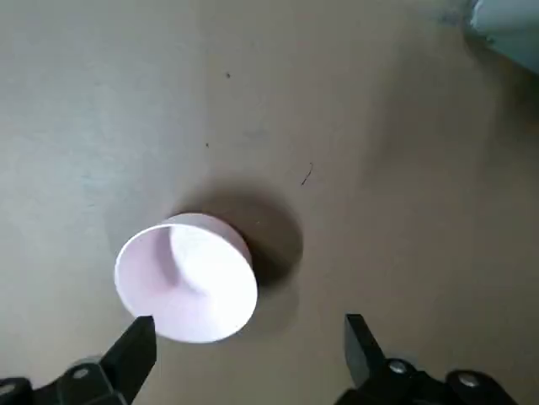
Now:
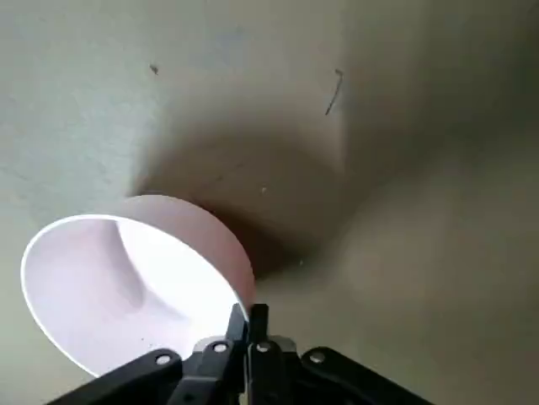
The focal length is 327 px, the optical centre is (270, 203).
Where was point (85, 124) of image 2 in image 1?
[153, 166]
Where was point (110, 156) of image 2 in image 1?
[163, 188]
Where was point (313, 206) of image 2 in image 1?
[287, 236]
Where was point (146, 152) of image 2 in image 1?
[188, 189]
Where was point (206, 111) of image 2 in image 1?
[232, 172]
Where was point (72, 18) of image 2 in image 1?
[165, 110]
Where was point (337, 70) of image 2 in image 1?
[311, 163]
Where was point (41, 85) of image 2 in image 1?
[132, 140]
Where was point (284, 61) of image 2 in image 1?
[282, 153]
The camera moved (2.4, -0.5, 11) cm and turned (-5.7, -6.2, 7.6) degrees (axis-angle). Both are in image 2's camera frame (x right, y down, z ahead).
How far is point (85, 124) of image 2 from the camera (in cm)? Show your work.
Match in image 1: (153, 166)
Lens distortion: small
With the camera's turn undone = (153, 166) rotated by (5.7, 6.2, -7.6) degrees = (184, 148)
Parallax in x = 184 - 85 = 99 px
Pixels from centre = 184 - 270 = -86 px
Depth = (focal length × move right - pixels from centre × move ahead) / parallax = (327 × 2.4 - (-86) × 11) / 99 = (784.8 - (-946)) / 99 = 1730.8 / 99 = 17.5 cm
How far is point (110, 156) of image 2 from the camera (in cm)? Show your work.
Match in image 1: (163, 188)
Lens distortion: small
With the camera's turn undone = (163, 188) rotated by (5.7, 6.2, -7.6) degrees = (197, 168)
Parallax in x = 197 - 110 = 87 px
Pixels from centre = 197 - 270 = -73 px
Depth = (focal length × move right - pixels from centre × move ahead) / parallax = (327 × 2.4 - (-73) × 11) / 87 = (784.8 - (-803)) / 87 = 1587.8 / 87 = 18.3 cm
